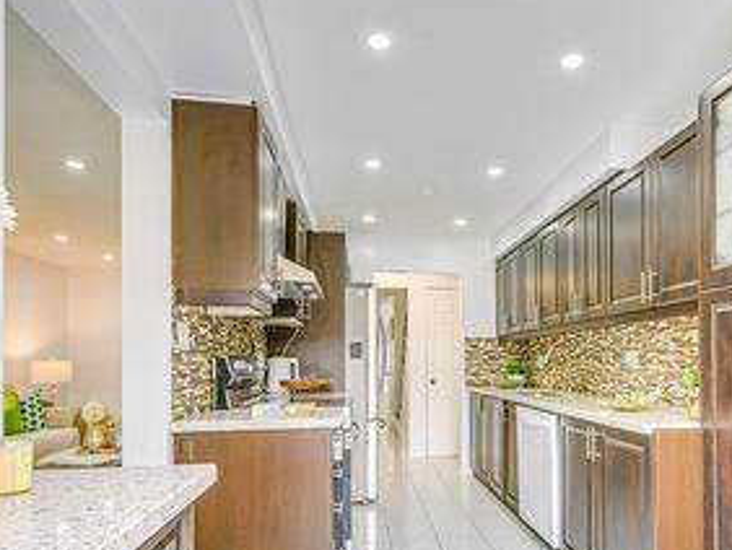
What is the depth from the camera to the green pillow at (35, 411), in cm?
574.6
